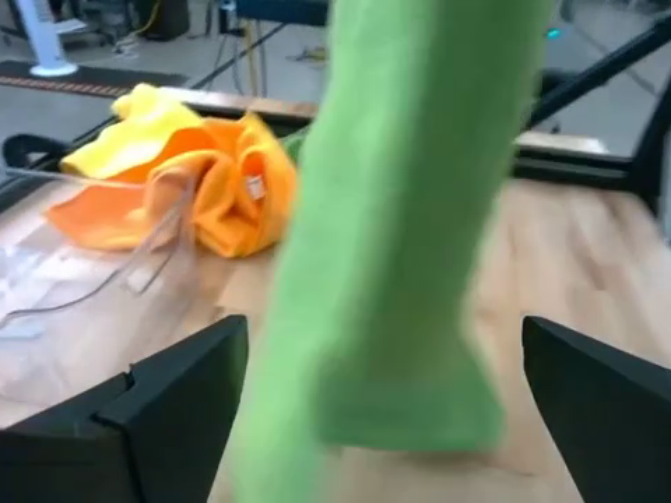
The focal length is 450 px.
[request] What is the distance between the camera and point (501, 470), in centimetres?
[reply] Around 28.1 cm.
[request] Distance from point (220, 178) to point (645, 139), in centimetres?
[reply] Around 51.2 cm.
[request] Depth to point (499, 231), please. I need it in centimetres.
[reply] Around 49.9 cm.
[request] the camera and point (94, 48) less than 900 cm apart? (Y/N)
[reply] Y.
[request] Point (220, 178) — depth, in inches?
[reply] Around 16.5 in.
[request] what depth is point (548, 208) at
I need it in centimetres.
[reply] Around 54.1 cm.
